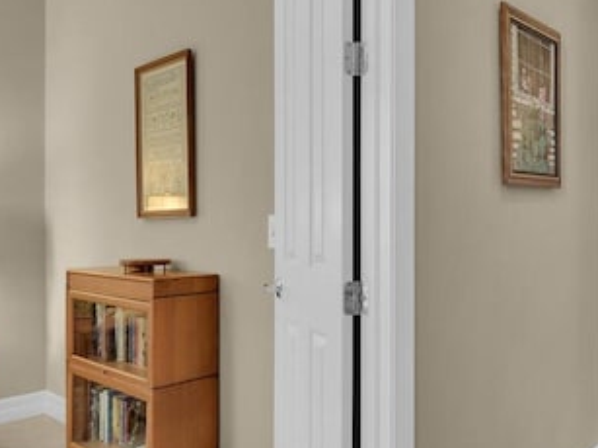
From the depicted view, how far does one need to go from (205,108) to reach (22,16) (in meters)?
1.87

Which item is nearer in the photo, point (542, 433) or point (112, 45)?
point (542, 433)

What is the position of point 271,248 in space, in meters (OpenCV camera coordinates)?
(-0.08, 0.09, 2.35)

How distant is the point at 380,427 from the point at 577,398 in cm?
129

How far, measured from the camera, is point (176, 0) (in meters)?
2.92

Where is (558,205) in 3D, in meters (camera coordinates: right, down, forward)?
(1.04, -0.08, 2.31)

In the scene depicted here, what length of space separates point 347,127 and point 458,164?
41 centimetres

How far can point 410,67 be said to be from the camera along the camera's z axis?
161 cm

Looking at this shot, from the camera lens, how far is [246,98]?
8.26 feet

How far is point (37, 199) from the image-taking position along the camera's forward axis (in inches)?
158

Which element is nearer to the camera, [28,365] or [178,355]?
[178,355]

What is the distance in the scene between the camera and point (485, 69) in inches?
76.6

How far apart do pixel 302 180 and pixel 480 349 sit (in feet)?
2.56

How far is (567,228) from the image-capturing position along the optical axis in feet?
7.80

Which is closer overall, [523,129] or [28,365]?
[523,129]

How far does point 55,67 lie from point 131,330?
1.97 metres

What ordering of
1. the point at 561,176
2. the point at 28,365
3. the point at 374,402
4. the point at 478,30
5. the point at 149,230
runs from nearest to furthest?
1. the point at 374,402
2. the point at 478,30
3. the point at 561,176
4. the point at 149,230
5. the point at 28,365

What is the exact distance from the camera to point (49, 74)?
13.1 ft

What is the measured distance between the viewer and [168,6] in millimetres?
2970

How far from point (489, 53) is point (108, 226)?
2.26 m

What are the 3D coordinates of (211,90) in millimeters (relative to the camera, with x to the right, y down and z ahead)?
(-345, -564, 2699)

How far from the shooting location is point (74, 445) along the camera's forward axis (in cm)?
296

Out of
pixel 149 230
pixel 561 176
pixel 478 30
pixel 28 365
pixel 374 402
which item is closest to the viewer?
pixel 374 402
